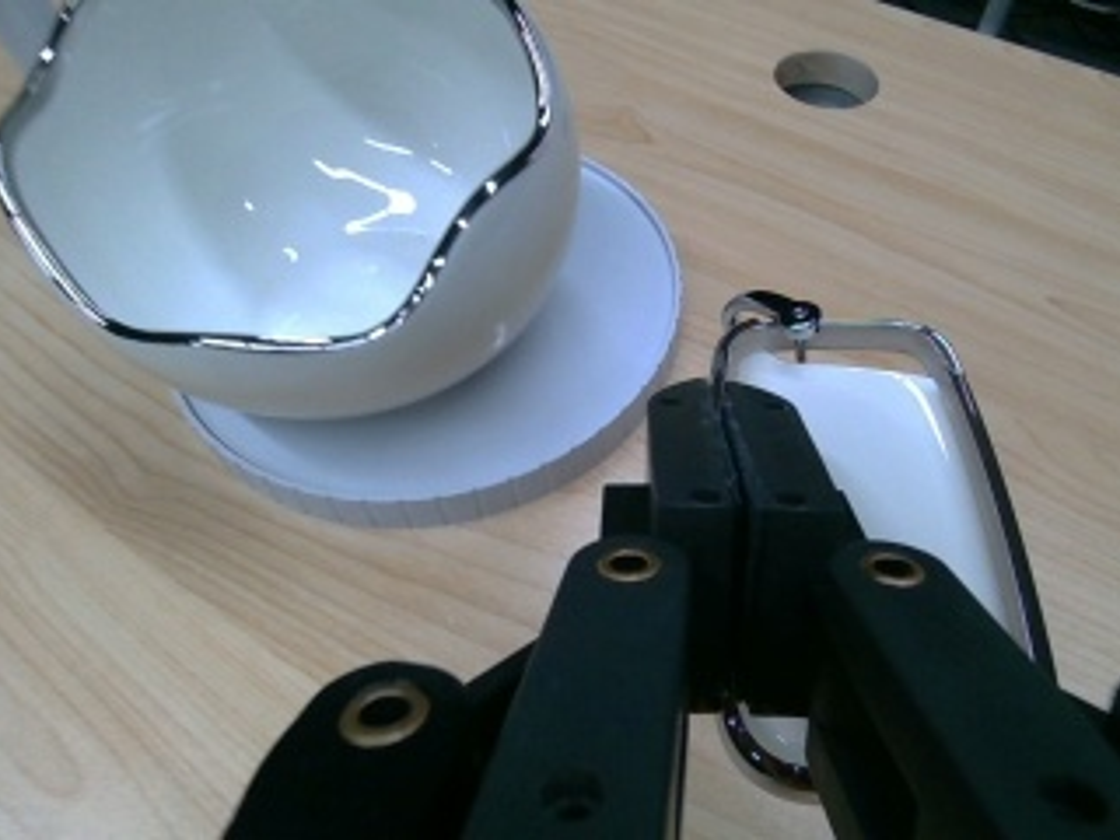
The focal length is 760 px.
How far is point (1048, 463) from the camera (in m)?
0.239
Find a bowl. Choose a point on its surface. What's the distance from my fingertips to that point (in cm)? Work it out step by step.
Where the fingertips would meet: at (713, 464), depth ≈ 11.2 cm
Bowl: at (285, 166), depth ≈ 23.3 cm
Forward = object depth − fingertip depth = 23.3 − 11.2 = 12.1 cm
Right of the fingertips ≈ -12.2 cm
Down from the fingertips ≈ -8.5 cm
Straight-line distance = √(forward² + right² + down²) = √(12.1² + (-12.2)² + (-8.5)²) = 19.2 cm
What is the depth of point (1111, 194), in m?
0.317
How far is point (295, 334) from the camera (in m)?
0.235
